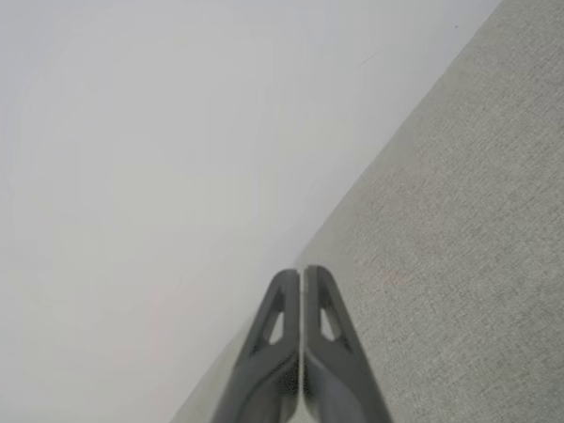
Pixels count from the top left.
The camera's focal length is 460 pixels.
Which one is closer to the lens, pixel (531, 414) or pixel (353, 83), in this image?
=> Pixel (531, 414).
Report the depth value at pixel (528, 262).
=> Approximately 20.7 centimeters.
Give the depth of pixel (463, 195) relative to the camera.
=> Approximately 27.0 centimeters.
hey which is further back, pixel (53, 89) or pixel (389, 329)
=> Pixel (53, 89).
